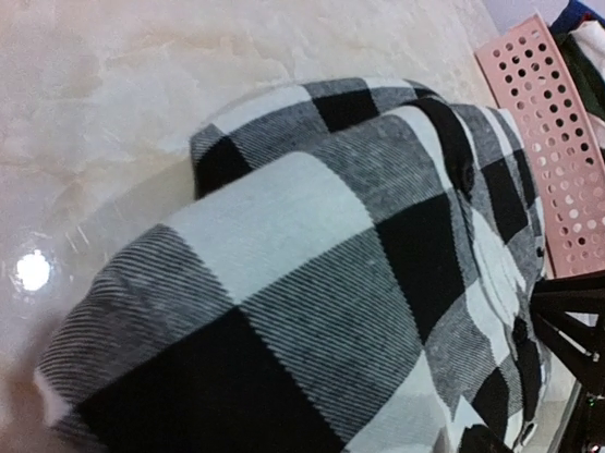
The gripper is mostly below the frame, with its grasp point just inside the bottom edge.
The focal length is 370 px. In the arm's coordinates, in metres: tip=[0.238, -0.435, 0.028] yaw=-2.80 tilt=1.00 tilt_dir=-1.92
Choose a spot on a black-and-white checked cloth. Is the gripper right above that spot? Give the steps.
Black-and-white checked cloth: pixel (287, 356)
Going straight down, the gripper lands at: (347, 447)
Gap right in the picture ~ -0.028 m
Gap up in the picture ~ 0.025 m
Picture right, in the arm's axes = (cos(yaw), sin(yaw)) = (cos(-2.80), sin(-2.80)) = (-0.942, -0.335)
Picture up, in the arm's axes = (-sin(yaw), cos(yaw)) = (0.335, -0.942)
Move = gap right * picture right + gap up * picture up = -0.028 * (-0.942, -0.335) + 0.025 * (0.335, -0.942) = (0.035, -0.014) m
Goal = tip + move = (0.238, -0.435) + (0.035, -0.014) = (0.273, -0.449) m
Distance to move = sqrt(0.035**2 + (-0.014)**2) = 0.038 m
Lined up (within 0.02 m)? 0.038 >= 0.02, so no
